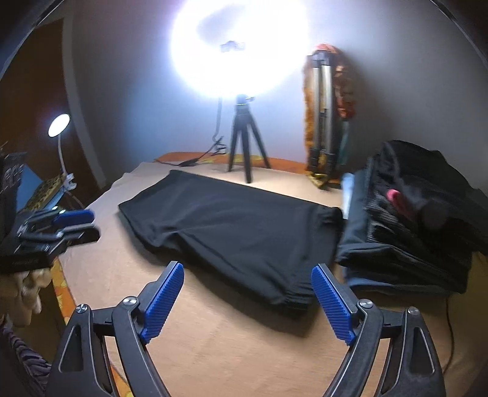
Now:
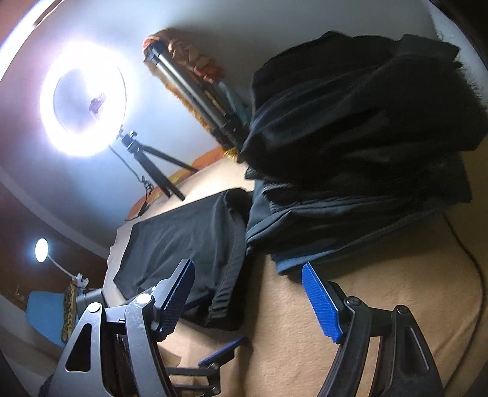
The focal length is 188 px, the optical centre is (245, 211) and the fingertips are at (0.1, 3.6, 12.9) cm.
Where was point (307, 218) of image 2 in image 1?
[394, 256]
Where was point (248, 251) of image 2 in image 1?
[340, 259]
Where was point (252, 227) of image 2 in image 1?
[352, 244]
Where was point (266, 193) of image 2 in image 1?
[377, 227]
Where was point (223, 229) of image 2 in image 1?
[307, 231]
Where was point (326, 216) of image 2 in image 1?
[405, 260]
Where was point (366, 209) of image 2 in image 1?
[425, 268]
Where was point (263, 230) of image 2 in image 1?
[364, 249]
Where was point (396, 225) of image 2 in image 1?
[426, 287]
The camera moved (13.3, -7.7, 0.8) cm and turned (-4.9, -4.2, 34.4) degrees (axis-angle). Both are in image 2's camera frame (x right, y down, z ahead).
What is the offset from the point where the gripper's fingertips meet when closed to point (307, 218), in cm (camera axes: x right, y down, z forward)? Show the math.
Match in image 1: (394, 256)
Lens distortion: too large to triangulate
Estimated depth ≈ 14.4 cm
Right of the camera ≈ 4.9 cm
Down from the camera ≈ 0.6 cm
Offset = (right, down, depth) - fingertips = (4.9, 0.6, 14.4) - (0.1, 3.6, 12.9) = (4.8, -3.0, 1.5) cm
Between the fingers? no
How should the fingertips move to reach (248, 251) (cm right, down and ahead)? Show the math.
Match in image 1: (340, 259)
Lens distortion: too large to triangulate
Estimated depth ≈ 18.5 cm
Right of the camera = (x - centre x) * depth / focal length = (248 - 245) * 18.5 / 188 = 0.3 cm
Down from the camera = (y - centre y) * depth / focal length = (251 - 211) * 18.5 / 188 = 3.9 cm
Offset = (right, down, depth) - fingertips = (0.3, 3.9, 18.5) - (0.1, 3.6, 12.9) = (0.2, 0.3, 5.6) cm
Between the fingers? no
